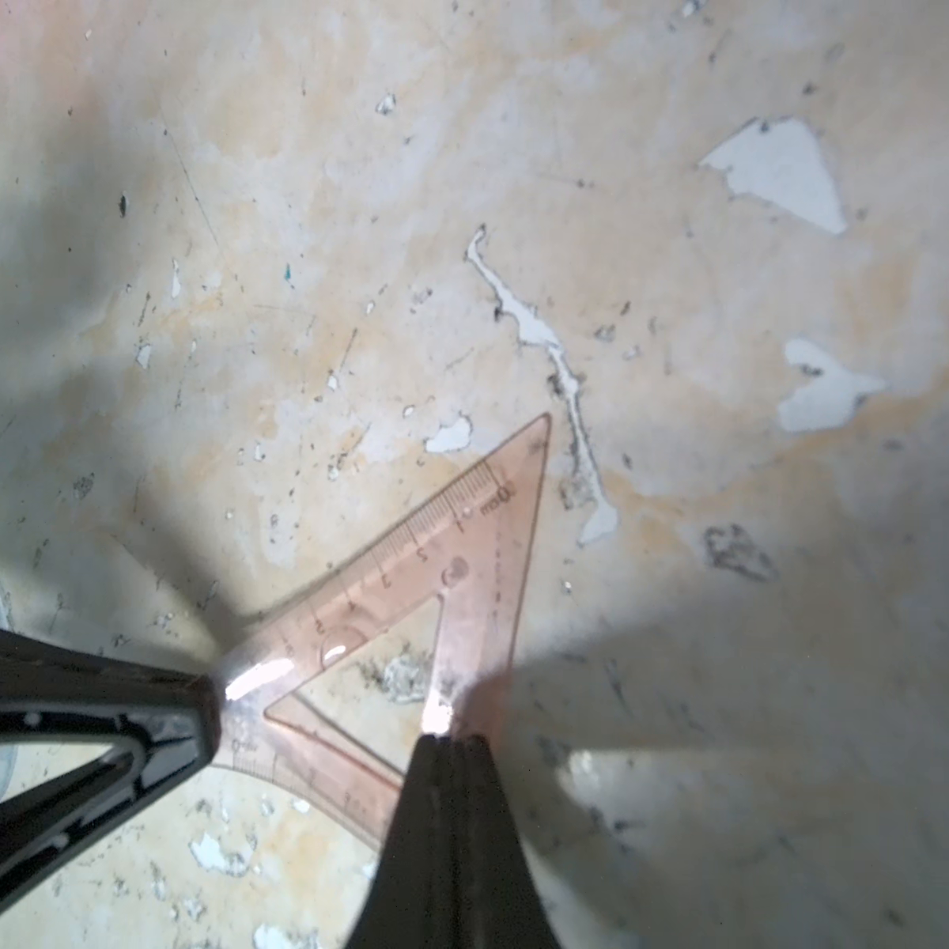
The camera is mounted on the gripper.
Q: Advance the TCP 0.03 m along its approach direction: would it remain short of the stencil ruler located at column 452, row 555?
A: No.
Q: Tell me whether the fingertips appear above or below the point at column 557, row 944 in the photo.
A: Above.
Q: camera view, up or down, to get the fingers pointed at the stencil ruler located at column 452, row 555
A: up
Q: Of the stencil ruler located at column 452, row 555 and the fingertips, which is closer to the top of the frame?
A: The stencil ruler located at column 452, row 555.
